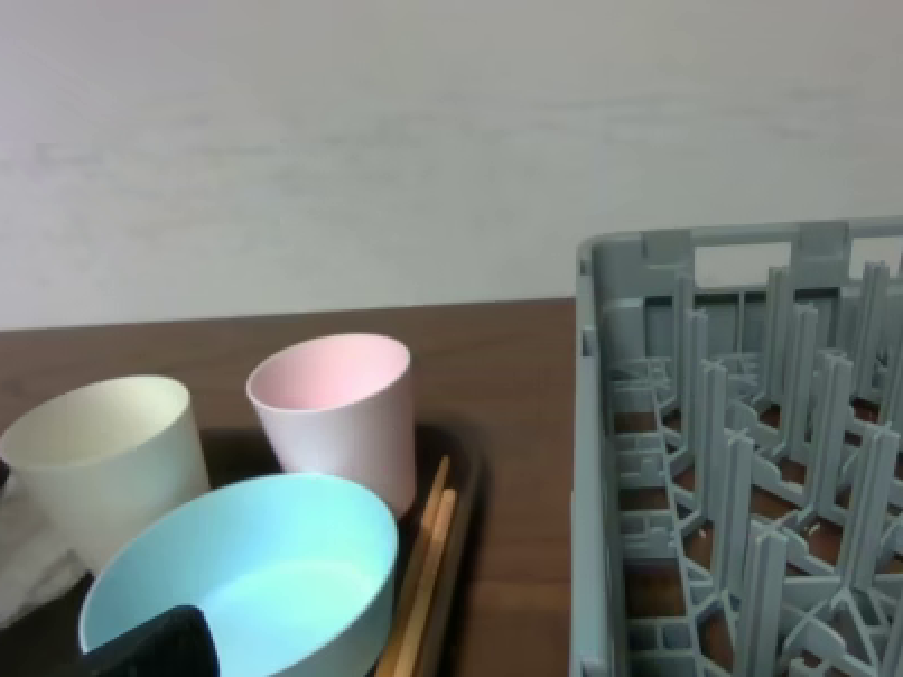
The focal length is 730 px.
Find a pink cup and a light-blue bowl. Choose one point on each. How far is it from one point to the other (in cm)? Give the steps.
Pink cup: pixel (305, 391), depth ≈ 36.9 cm
Light-blue bowl: pixel (270, 552), depth ≈ 33.5 cm
Difference in the image plane ≈ 7.5 cm
Depth difference = 36.9 - 33.5 = 3.4 cm
Straight-line distance = sqrt(difference in the image plane^2 + depth difference^2) = sqrt(7.5^2 + 3.4^2) = 8.2 cm
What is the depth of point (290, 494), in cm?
33.1
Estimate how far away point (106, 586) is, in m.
0.29
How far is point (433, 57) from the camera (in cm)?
53.7
